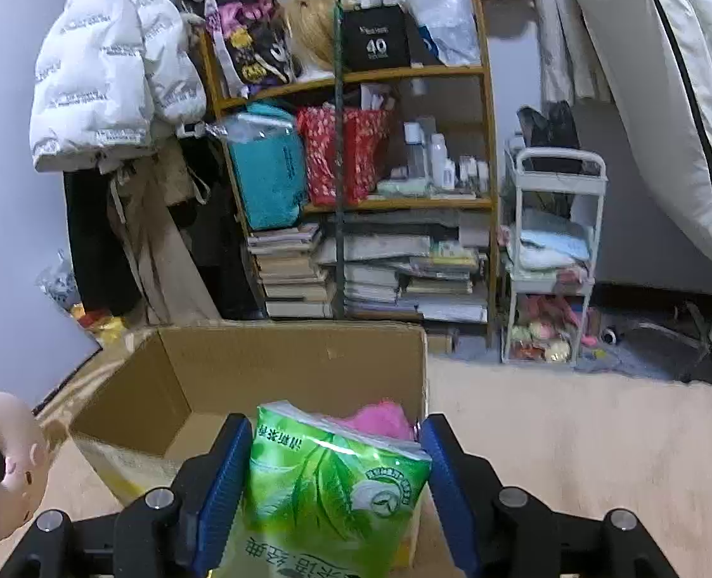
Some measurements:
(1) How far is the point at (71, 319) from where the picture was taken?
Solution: 41.5 inches
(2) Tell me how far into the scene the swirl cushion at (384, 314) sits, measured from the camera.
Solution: not in frame
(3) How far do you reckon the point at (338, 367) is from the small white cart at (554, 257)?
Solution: 25.3 inches
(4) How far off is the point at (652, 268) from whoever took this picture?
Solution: 41.4 inches
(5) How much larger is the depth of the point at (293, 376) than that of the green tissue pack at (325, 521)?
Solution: 9.4 inches
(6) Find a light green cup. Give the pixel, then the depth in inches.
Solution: not in the image
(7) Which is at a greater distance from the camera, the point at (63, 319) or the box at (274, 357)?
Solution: the point at (63, 319)
